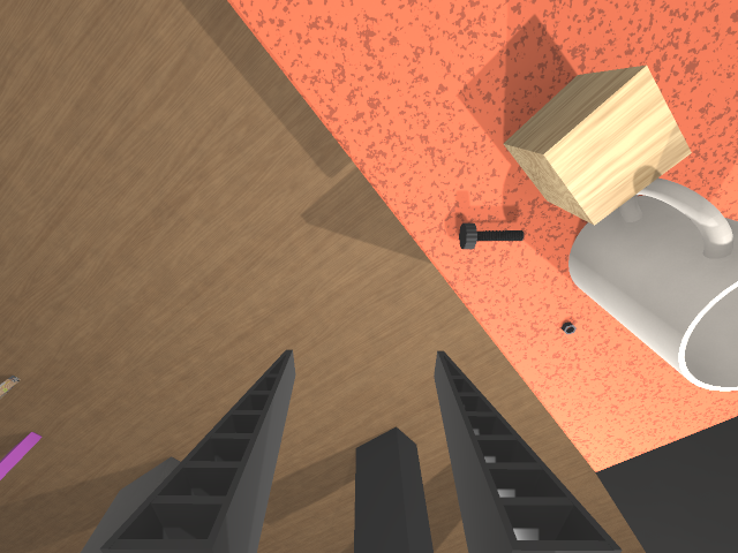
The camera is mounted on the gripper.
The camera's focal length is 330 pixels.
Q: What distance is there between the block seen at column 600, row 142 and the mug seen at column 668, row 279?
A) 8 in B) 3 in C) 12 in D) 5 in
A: B) 3 in
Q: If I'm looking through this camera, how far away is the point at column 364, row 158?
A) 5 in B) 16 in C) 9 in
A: C) 9 in
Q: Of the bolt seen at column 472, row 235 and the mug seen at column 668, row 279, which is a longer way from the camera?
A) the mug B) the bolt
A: B) the bolt
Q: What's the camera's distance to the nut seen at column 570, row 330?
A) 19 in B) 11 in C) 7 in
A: B) 11 in
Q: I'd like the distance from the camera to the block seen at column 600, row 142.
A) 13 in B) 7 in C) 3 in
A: B) 7 in
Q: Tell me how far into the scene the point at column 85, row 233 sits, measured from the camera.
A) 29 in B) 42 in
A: B) 42 in
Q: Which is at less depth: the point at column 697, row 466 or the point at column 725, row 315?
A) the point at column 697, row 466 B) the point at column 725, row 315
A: B) the point at column 725, row 315
